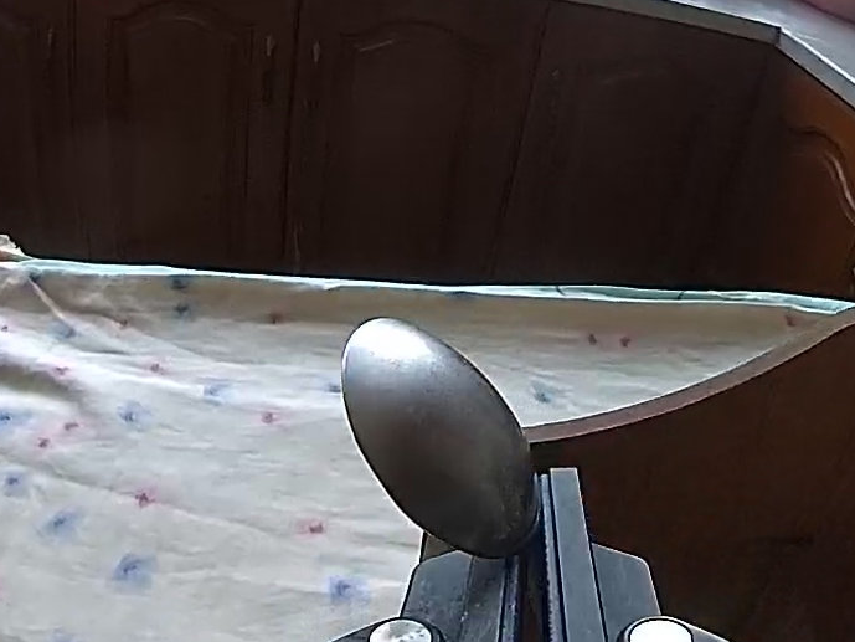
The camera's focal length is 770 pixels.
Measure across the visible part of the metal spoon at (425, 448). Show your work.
Physical size ≈ 2.0 cm
Endpoints: (383, 485), (494, 390)
Size in pixels = √((494 - 383)² + (485 - 390)²) = 146 px
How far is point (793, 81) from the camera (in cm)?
103.0
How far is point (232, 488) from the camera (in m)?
0.28
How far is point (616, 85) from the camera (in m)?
1.11
